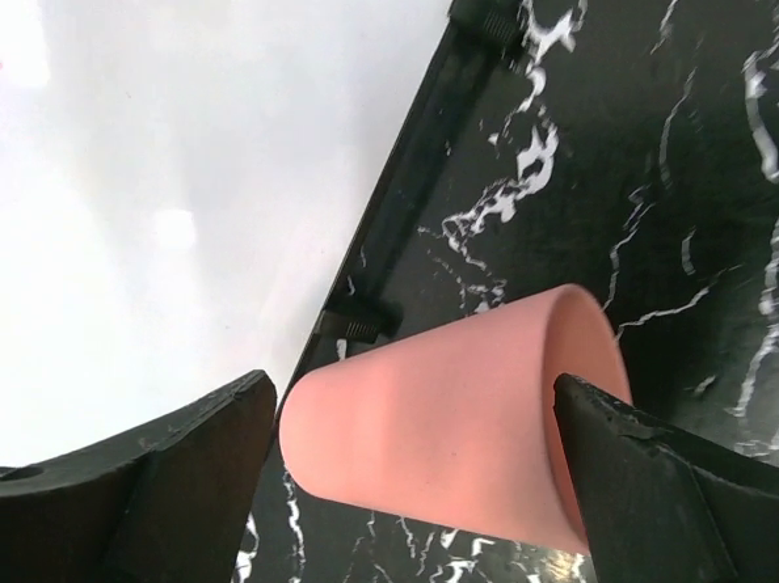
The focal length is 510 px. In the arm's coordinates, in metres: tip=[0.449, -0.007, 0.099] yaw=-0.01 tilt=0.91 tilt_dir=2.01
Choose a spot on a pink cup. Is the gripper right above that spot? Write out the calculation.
Pink cup: pixel (446, 439)
Going straight down, the gripper lands at: (438, 377)
Offset right in the picture ≈ 0.006 m
Offset up in the picture ≈ -0.018 m
Picture right, in the arm's axes = (cos(yaw), sin(yaw)) = (cos(-0.01), sin(-0.01)) = (1.000, -0.010)
Picture up, in the arm's axes = (-sin(yaw), cos(yaw)) = (0.010, 1.000)
Move = offset right * picture right + offset up * picture up = 0.006 * (1.000, -0.010) + (-0.018) * (0.010, 1.000) = (0.006, -0.018) m
New position = tip + move = (0.449, -0.007) + (0.006, -0.018) = (0.455, -0.025) m
Length of the move = sqrt(0.006^2 + (-0.018)^2) = 0.019 m
Lined up (within 0.02 m)? 0.019 < 0.02, so yes
